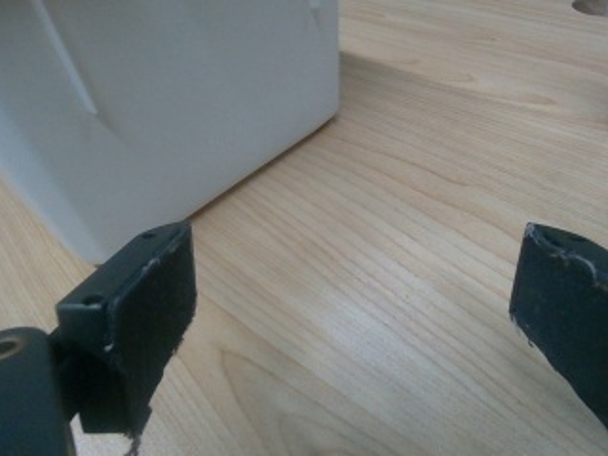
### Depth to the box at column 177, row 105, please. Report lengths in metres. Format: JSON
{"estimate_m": 0.155}

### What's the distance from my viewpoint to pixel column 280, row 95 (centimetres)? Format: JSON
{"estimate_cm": 19.2}

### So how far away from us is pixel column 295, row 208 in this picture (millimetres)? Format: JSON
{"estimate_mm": 191}

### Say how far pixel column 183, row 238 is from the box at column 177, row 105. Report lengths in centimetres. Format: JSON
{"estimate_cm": 8.5}

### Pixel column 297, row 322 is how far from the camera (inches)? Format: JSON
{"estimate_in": 5.9}

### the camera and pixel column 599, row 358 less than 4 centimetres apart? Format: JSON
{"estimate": false}

